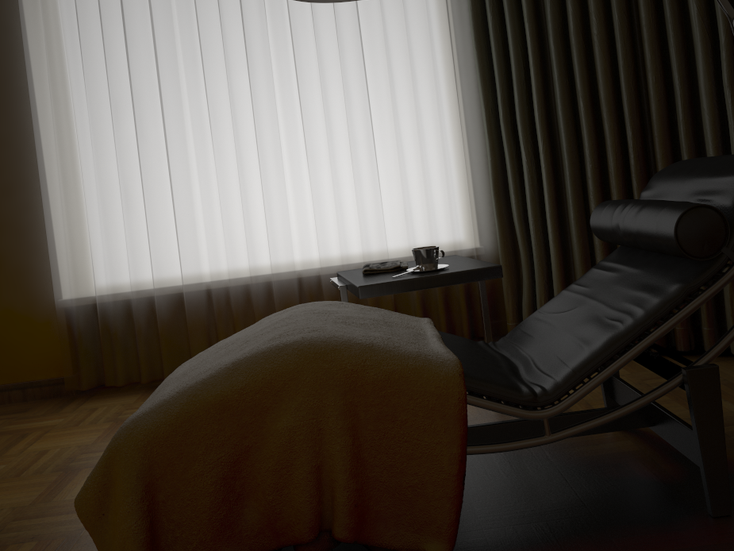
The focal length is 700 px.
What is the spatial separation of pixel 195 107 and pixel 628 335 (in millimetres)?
2380

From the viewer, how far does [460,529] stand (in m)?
1.72

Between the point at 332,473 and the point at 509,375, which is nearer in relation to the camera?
the point at 332,473

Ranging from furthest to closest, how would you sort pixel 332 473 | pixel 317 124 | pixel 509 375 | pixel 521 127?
1. pixel 317 124
2. pixel 521 127
3. pixel 509 375
4. pixel 332 473

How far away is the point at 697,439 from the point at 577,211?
4.98 ft

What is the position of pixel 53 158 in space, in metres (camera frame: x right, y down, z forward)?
(-1.50, -0.56, 3.31)

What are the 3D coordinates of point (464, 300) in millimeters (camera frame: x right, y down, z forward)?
(471, 118, 3413)

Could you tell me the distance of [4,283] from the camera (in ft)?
11.3

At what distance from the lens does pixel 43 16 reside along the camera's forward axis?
126 inches

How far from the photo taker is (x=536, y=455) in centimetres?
210

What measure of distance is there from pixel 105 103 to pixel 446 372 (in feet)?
8.07

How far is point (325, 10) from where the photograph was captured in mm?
3277

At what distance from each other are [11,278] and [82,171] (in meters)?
0.65

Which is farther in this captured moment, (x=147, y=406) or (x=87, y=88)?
(x=87, y=88)

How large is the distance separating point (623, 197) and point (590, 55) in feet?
2.01

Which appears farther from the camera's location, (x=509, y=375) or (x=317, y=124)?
(x=317, y=124)

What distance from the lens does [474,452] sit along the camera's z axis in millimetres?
1622

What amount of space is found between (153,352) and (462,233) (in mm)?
1603

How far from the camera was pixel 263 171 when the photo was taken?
3316 mm

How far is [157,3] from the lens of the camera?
322 cm

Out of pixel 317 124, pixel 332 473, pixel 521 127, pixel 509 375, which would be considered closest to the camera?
pixel 332 473

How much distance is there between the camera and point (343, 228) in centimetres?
337

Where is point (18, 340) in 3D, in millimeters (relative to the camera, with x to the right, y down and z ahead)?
(-1713, 315, 3487)
